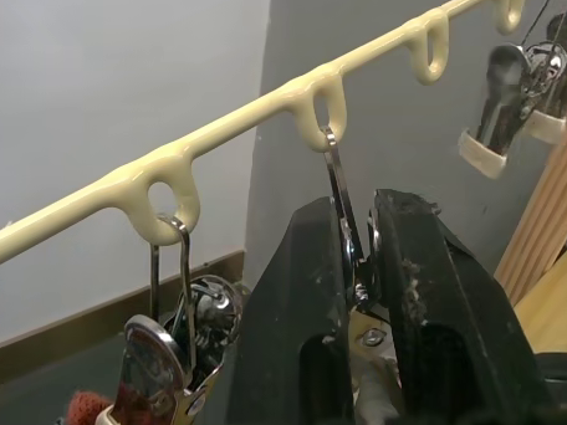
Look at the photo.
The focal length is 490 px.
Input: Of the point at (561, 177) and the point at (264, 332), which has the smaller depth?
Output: the point at (264, 332)
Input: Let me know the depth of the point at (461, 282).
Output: about 0.071 metres
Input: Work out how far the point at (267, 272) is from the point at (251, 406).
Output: about 0.022 metres
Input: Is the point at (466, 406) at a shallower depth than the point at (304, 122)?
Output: yes
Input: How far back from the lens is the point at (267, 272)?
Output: about 0.079 metres
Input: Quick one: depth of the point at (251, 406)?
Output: about 0.064 metres
